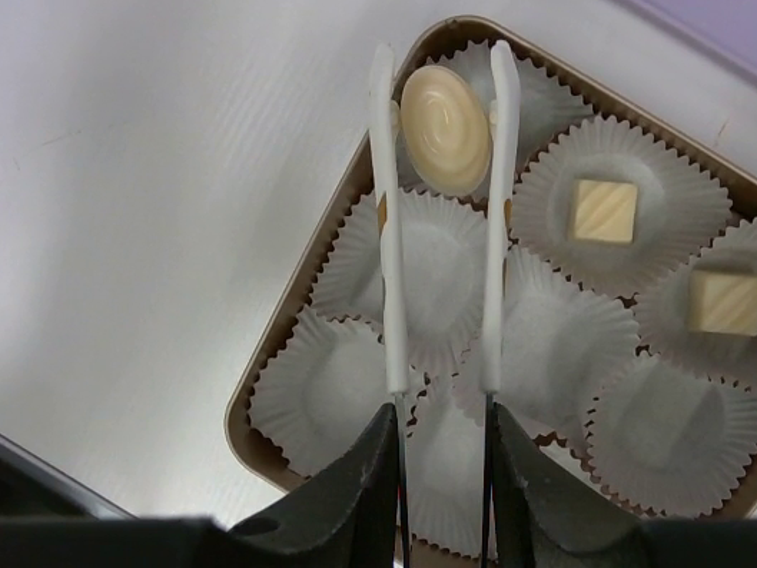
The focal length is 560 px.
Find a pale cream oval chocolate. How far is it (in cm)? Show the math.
Location: (444, 120)
Edges: (431, 66), (460, 194)
Apparent span = √((460 - 431)² + (194 - 66)²) = 131 px
Physical span ≈ 3.5 cm
Distance from the camera = focal length × physical span / apparent span = 560 × 3.5 / 131 = 15.0 cm
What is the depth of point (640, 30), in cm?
22.6
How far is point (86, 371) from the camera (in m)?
0.28
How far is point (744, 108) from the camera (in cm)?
22.6
